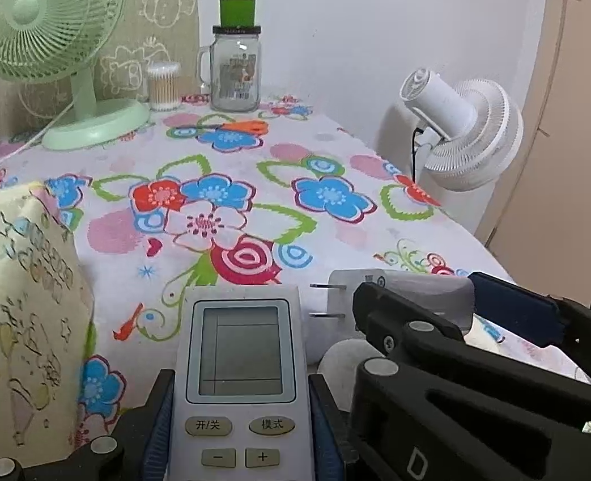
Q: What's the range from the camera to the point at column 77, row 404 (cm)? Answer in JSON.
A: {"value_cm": 14.2}
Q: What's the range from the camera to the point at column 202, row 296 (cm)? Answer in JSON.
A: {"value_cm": 12.2}
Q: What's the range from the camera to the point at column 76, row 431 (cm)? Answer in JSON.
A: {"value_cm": 13.3}
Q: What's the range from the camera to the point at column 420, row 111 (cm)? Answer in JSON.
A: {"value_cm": 66.7}
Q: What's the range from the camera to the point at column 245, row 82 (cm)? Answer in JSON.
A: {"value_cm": 48.5}
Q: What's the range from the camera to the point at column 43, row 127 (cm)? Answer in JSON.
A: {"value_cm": 46.9}
